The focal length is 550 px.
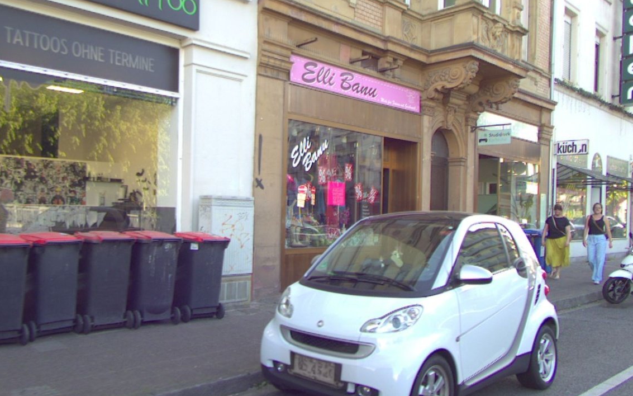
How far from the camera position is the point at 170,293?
628 centimetres

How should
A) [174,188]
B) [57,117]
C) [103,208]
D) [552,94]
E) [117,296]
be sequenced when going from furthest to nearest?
[552,94] > [57,117] > [103,208] > [174,188] > [117,296]

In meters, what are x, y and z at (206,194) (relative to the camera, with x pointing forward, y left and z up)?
(7.45, 1.51, 0.04)

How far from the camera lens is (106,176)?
9.91 metres

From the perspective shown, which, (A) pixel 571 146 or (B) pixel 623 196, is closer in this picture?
(A) pixel 571 146

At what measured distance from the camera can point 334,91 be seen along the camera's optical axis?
9681 millimetres

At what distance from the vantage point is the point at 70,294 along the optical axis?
17.9ft

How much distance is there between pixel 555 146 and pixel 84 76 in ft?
46.3

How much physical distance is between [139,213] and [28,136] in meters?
6.20

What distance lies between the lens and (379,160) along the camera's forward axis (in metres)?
12.1

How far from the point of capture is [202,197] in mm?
7505

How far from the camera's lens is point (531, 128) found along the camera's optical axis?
52.3ft

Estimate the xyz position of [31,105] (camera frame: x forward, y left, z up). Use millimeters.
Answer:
(10853, 5925, 1858)

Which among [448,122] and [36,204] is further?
[448,122]

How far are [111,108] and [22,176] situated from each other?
8.01 ft

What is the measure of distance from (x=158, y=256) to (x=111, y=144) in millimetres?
5214

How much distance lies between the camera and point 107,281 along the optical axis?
227 inches

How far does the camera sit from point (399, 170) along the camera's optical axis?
1203cm

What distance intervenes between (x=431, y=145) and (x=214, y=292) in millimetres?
6702

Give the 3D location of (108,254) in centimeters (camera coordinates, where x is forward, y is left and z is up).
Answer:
(574, 225, -59)

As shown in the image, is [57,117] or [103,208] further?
[57,117]

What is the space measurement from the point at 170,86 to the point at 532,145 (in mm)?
11299

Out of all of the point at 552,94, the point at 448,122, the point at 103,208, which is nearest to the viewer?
the point at 103,208
